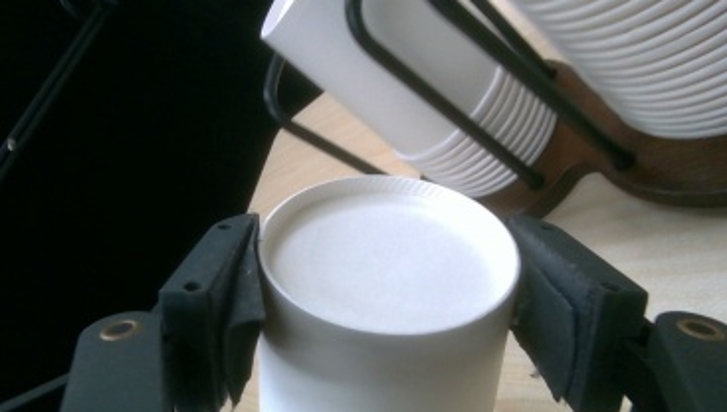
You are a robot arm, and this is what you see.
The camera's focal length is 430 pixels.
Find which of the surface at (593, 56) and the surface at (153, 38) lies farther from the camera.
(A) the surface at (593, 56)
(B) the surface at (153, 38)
B

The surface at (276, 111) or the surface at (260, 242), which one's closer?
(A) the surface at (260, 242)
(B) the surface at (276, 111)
A

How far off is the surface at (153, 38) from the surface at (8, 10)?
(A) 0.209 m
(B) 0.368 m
B

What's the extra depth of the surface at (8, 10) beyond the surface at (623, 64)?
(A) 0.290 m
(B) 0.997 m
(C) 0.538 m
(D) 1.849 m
B

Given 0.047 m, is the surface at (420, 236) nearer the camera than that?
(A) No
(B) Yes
A

